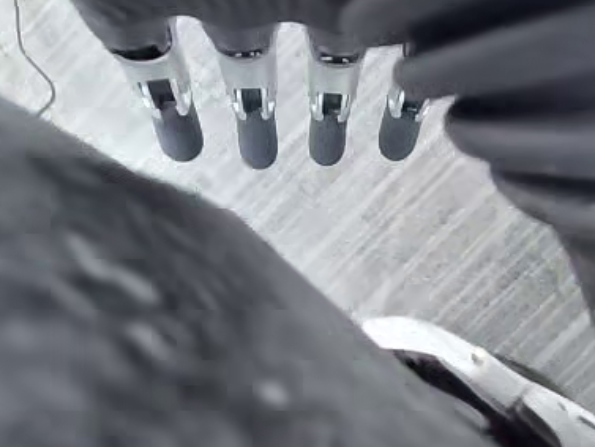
The photo places the surface at [546, 108] at a depth of six centimetres.
The segment joining the surface at [145, 60] and the surface at [333, 76] has a length of five centimetres.
The distance from the camera to the surface at [44, 154] is eight centimetres.
From the look of it, the surface at [333, 76] is fourteen centimetres from the camera.
